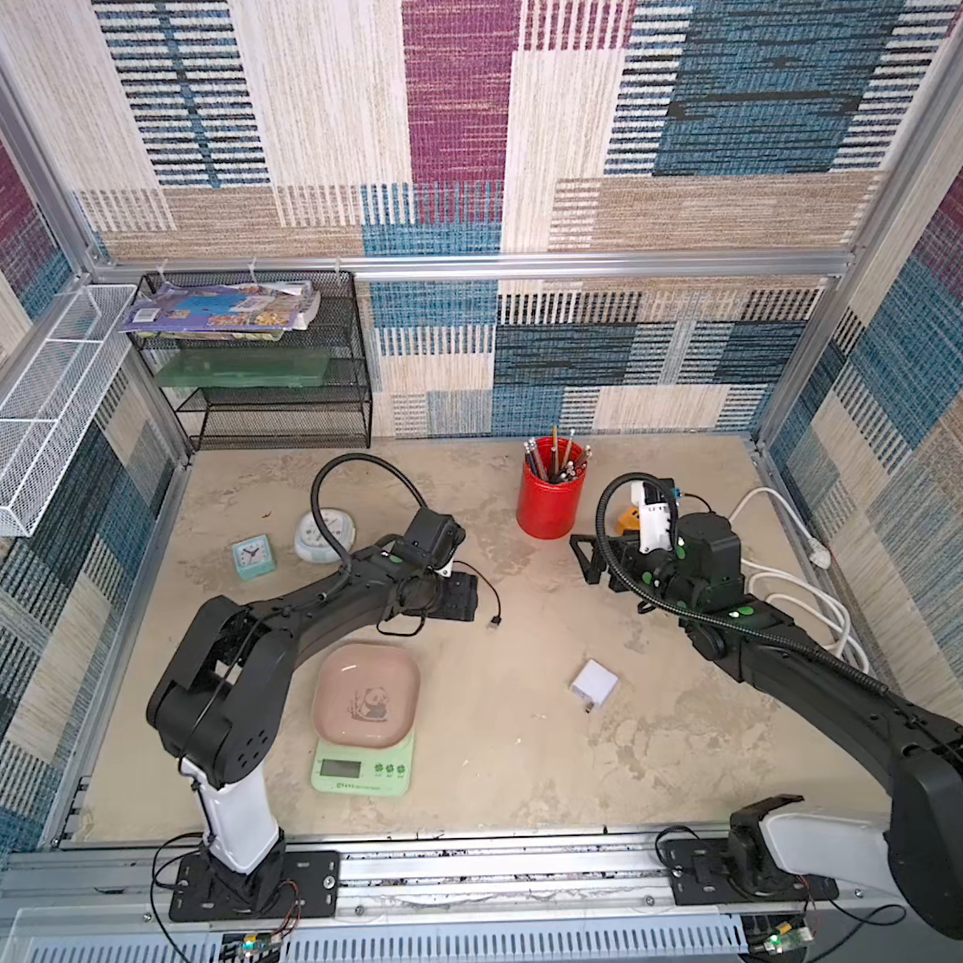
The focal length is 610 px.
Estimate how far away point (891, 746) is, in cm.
45.7
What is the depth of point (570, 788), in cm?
82.3
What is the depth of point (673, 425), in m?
1.263
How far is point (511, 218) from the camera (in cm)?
91.9
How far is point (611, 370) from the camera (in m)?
1.157
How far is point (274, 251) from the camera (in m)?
0.946
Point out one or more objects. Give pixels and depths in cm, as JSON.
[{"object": "colourful magazine on shelf", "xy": [225, 307], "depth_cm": 84.3}, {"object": "black wire mesh shelf", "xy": [310, 383], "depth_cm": 96.2}, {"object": "red pencil cup", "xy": [546, 515], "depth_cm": 103.7}, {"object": "green electronic kitchen scale", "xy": [391, 767], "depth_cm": 81.8}, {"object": "pencils in red cup", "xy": [554, 465], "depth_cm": 103.6}, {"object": "green folder on shelf", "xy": [187, 367], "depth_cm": 101.3}]
